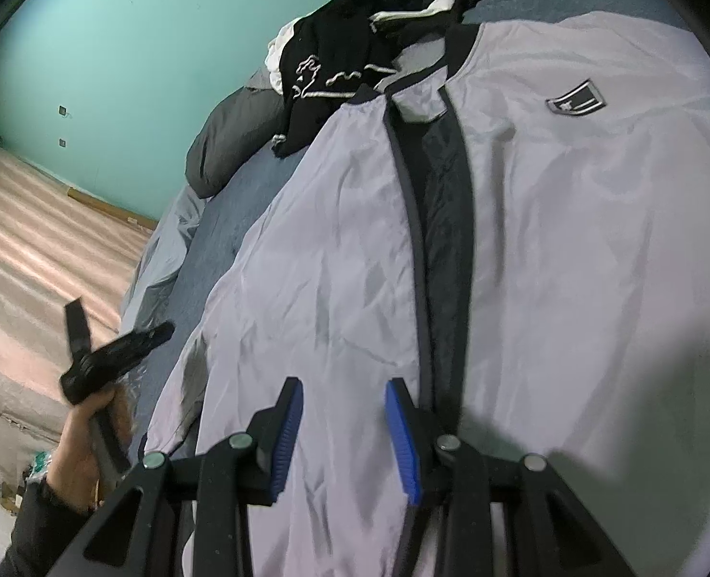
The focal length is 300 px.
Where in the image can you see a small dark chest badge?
(577, 99)

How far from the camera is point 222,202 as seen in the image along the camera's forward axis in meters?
0.895

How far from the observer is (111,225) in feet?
4.790

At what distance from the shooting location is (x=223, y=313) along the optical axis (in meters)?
0.301

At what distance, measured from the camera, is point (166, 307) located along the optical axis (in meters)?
0.929

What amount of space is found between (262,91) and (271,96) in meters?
0.049

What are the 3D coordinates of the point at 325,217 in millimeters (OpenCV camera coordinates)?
(-23, -57, 233)

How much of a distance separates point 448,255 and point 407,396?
0.095 m

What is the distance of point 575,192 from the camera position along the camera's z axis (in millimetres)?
104

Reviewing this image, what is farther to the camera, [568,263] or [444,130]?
[444,130]

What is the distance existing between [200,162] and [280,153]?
615 mm

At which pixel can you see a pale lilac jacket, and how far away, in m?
(562,251), 0.104 m

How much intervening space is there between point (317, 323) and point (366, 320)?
3.9 cm

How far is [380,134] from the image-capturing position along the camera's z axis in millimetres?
222

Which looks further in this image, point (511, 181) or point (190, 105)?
point (190, 105)

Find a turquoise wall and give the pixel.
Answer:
[120, 78]

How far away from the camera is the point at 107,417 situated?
0.226 meters

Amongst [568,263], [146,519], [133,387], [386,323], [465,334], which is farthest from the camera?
[133,387]

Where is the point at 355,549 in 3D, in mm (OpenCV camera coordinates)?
(2, 131, 105)

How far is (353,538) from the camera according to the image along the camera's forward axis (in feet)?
0.362

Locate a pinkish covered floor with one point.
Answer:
(24,270)
